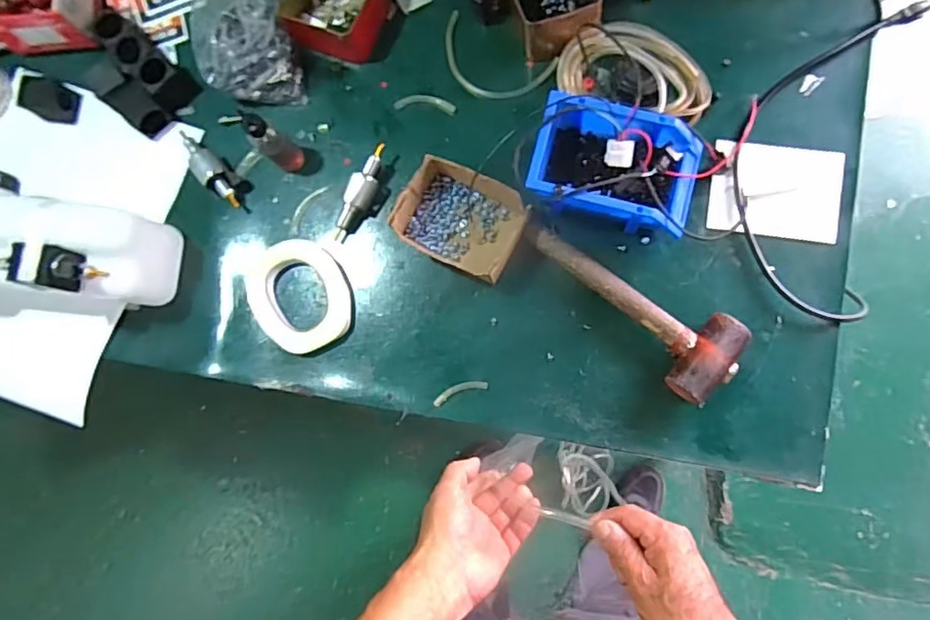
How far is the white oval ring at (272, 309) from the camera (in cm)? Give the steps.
Edges: (299, 239), (299, 355)
True span ~ 13.8 cm
Span in pixels = 355 - 239 = 116 px
Focal length ~ 580 px
Depth = focal length * true span / span in pixels = 580 * 13.8 / 116 = 69.0 cm
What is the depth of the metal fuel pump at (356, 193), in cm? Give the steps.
Edges: (378, 144), (353, 232)
True span ~ 10.9 cm
Span in pixels = sqrt((378 - 353)**2 + (232 - 144)**2) = 91 px
Depth = focal length * true span / span in pixels = 580 * 10.9 / 91 = 69.5 cm
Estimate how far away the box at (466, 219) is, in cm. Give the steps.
Edges: (400, 192), (518, 246)
True span ~ 15.0 cm
Span in pixels = sqrt((518 - 400)**2 + (246 - 192)**2) = 130 px
Depth = focal length * true span / span in pixels = 580 * 15.0 / 130 = 66.9 cm
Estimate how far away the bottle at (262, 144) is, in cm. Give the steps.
Edges: (227, 117), (300, 172)
True span ~ 10.5 cm
Span in pixels = sqrt((300 - 227)**2 + (172 - 117)**2) = 91 px
Depth = focal length * true span / span in pixels = 580 * 10.5 / 91 = 66.9 cm
